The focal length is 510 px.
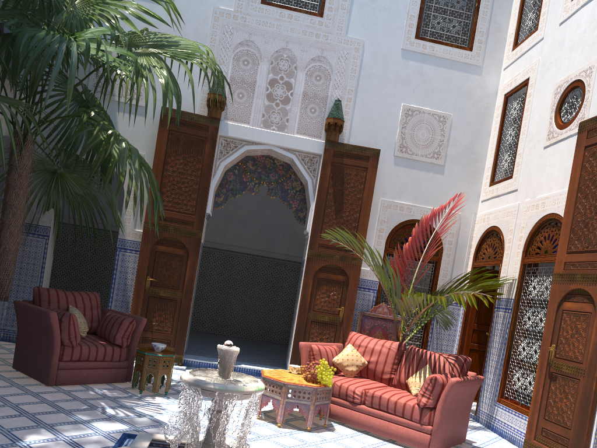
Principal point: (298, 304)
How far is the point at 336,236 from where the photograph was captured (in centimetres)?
487

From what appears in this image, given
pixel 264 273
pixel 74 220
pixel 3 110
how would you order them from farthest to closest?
pixel 264 273 > pixel 74 220 > pixel 3 110

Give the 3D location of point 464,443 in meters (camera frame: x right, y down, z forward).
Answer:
(1.30, 1.08, 4.00)

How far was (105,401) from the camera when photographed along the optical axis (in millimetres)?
3502

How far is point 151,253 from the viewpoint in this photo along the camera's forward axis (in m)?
5.06

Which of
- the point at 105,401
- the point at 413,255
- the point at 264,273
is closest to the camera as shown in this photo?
the point at 105,401

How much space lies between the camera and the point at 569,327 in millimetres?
3598

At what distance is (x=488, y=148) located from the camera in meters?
5.51

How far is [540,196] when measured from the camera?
4.36 metres

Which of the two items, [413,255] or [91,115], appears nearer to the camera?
[91,115]

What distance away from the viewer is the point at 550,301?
150 inches

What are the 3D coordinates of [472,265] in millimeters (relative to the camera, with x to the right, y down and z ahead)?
(1858, -423, 5454)

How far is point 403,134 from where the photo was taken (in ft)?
17.7

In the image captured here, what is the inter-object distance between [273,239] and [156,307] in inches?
129

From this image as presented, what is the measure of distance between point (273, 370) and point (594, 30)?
365cm

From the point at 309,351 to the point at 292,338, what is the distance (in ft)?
4.02

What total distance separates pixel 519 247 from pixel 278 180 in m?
2.53

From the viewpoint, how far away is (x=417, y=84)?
539 centimetres

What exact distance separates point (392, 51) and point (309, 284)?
8.48ft

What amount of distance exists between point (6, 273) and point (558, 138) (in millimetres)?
4521

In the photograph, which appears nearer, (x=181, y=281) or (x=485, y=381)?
(x=485, y=381)

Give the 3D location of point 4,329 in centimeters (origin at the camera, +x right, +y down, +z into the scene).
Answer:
(-289, 25, 502)

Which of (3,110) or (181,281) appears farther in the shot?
(181,281)
